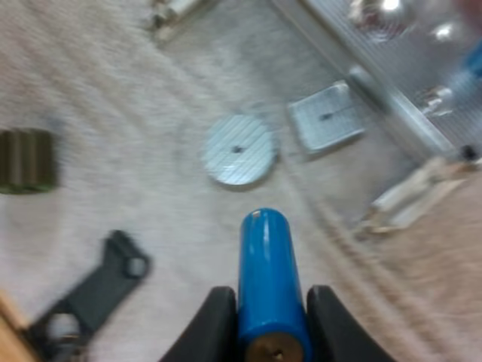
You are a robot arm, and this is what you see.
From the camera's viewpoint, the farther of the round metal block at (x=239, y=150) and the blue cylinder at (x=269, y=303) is the round metal block.
